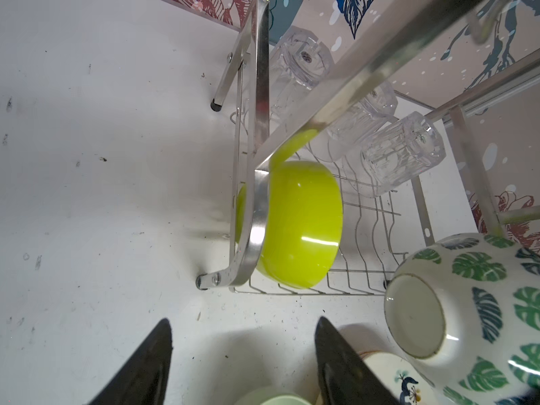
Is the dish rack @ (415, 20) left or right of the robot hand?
Right
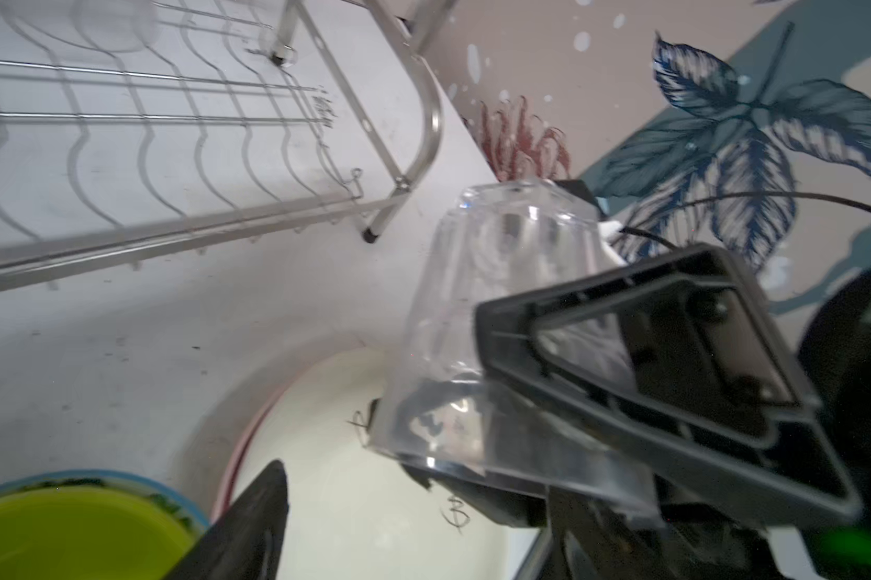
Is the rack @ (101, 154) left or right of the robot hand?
Left
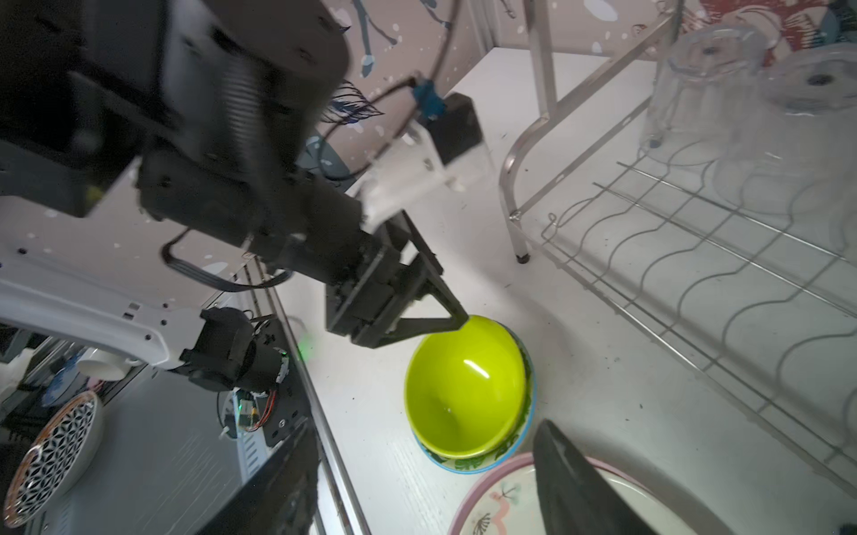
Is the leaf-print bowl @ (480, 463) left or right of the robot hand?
Right
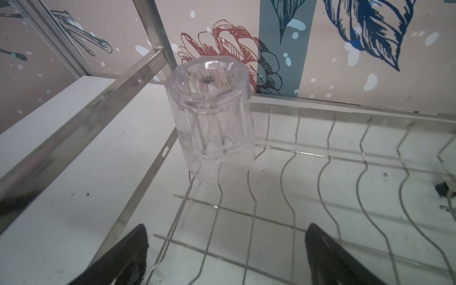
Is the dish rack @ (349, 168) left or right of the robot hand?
Right
